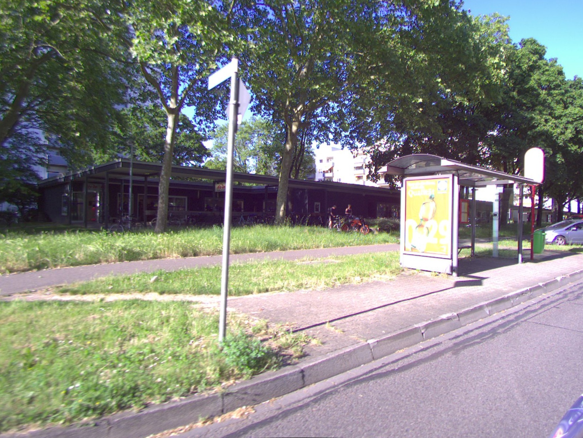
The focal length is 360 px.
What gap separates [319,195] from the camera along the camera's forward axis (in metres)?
32.0

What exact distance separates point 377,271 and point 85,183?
27557 mm

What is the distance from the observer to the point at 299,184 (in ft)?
92.6

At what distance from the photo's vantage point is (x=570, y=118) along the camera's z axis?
85.3 ft

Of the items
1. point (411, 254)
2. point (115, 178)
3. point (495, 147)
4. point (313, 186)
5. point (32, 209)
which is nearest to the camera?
point (411, 254)

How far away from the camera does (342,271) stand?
770 cm

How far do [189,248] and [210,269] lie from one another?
127 inches

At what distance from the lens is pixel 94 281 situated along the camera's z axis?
6.38 metres

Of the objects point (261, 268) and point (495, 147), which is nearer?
point (261, 268)

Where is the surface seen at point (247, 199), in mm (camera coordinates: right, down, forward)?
(-4763, -2010, 39497)

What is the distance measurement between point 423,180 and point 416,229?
3.84 feet

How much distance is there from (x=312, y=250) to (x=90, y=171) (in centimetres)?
1765

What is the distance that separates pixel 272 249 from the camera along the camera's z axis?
1208 cm

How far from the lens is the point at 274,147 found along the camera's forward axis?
32.2m

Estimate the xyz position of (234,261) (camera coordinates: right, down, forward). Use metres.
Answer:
(-1.30, 0.94, 8.32)

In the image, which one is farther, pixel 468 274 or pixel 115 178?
pixel 115 178

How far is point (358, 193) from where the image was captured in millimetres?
35883

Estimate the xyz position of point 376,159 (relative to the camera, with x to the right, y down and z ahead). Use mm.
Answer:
(6696, -4512, 28262)

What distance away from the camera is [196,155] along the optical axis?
57.0 meters

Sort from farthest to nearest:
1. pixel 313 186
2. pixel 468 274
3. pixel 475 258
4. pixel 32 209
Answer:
pixel 32 209
pixel 313 186
pixel 475 258
pixel 468 274

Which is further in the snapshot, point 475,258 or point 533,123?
point 533,123

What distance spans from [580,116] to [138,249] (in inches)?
1228

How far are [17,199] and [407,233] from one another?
41.4 m
